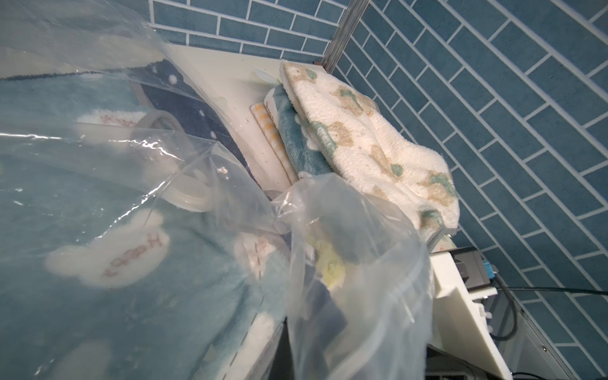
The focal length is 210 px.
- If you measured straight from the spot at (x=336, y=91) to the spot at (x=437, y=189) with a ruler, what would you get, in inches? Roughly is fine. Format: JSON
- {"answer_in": 9}
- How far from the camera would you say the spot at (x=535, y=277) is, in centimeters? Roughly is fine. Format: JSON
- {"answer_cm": 45}
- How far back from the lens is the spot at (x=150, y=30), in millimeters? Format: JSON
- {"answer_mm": 379}
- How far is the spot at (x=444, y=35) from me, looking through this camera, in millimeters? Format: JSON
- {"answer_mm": 459}
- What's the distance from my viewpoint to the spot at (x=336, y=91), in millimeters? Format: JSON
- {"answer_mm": 343}
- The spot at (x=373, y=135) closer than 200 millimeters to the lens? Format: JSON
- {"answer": false}
